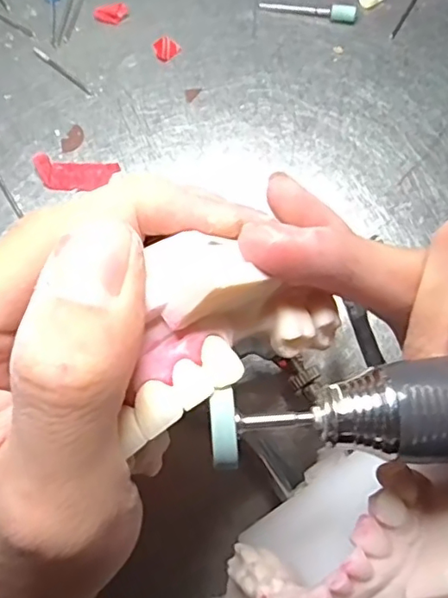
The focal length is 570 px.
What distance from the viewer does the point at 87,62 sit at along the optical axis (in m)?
0.279

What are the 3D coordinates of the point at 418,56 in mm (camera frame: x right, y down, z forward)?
(95, -119, 276)

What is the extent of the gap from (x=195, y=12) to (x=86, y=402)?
255mm

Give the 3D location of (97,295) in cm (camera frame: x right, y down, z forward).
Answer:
(-2.3, -0.1, 10.2)

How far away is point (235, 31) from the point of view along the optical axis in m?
0.284

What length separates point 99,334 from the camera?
0.323 ft

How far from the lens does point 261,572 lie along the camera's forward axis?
147 millimetres

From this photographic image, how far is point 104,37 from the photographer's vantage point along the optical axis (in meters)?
0.285

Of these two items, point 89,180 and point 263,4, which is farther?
point 263,4

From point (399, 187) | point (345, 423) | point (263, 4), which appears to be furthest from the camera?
point (263, 4)

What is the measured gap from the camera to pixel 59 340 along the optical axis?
9.5 centimetres

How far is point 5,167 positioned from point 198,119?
0.308 ft

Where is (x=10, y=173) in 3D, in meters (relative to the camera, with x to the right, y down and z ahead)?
(-0.100, -0.059, 0.261)

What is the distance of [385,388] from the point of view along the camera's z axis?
11.2 cm

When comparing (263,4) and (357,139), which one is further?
(263,4)

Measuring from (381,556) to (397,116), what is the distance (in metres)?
0.202

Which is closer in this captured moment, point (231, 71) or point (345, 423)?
point (345, 423)

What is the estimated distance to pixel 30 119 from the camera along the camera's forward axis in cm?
27.0

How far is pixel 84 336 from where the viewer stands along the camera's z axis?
9.7 cm

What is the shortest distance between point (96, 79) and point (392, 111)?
0.145 m

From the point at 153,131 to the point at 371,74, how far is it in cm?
10.9

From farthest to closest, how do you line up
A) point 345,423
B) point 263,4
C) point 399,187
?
point 263,4 → point 399,187 → point 345,423

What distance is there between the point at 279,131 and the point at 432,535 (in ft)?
0.610
